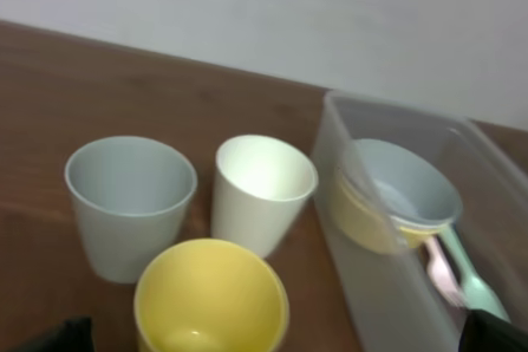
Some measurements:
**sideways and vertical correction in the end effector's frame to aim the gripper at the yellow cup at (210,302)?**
left by 3.7 cm, then down by 9.4 cm

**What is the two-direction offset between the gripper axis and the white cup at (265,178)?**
left by 0.4 cm, then down by 5.9 cm

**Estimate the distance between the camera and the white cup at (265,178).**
approx. 32.9 cm

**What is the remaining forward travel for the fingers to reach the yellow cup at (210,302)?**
approx. 11.7 cm

